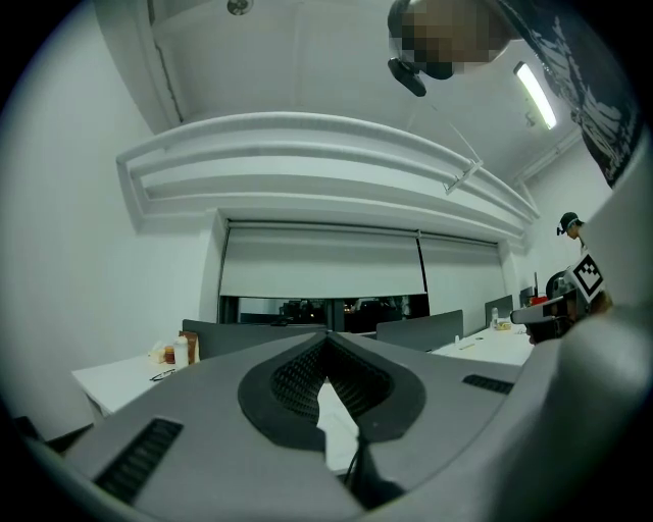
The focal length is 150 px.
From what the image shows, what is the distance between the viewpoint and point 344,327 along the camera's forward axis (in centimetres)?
110.2

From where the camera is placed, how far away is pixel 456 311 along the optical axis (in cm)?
92.6

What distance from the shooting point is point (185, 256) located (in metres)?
0.85

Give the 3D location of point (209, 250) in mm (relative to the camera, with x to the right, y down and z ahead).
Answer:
(-795, -60, 915)

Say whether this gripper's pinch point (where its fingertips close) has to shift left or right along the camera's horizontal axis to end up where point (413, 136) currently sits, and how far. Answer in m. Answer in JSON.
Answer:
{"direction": "right", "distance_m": 0.527}

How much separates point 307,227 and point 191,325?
1.04 meters

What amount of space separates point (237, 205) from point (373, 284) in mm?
1216

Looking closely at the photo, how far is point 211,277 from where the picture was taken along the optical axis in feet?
3.06

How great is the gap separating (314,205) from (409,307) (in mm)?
1168

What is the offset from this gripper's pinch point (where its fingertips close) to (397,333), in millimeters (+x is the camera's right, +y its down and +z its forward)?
(429, 402, 719)

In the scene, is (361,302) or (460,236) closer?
(361,302)

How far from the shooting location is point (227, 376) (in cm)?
4.7

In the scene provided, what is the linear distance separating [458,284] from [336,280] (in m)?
1.34

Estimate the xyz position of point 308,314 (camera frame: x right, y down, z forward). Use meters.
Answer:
(-0.132, 0.444, 1.180)

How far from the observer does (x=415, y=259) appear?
1320 millimetres

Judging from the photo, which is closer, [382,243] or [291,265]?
[291,265]

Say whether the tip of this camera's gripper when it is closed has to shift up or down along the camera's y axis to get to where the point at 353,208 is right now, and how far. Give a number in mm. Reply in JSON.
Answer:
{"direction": "up", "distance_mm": 437}

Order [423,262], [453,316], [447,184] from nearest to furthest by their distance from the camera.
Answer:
[453,316]
[447,184]
[423,262]

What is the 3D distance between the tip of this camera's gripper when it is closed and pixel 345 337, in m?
0.01

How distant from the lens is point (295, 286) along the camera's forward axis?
1109mm

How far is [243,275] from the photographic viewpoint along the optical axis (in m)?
1.08

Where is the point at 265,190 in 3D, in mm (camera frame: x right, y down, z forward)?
(-458, -533, 1088)

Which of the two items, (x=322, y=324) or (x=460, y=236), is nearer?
(x=322, y=324)

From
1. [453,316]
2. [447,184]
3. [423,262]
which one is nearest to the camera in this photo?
[453,316]

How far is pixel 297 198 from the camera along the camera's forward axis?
1089mm

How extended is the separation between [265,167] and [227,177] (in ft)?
1.00

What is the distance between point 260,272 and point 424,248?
4.963 feet
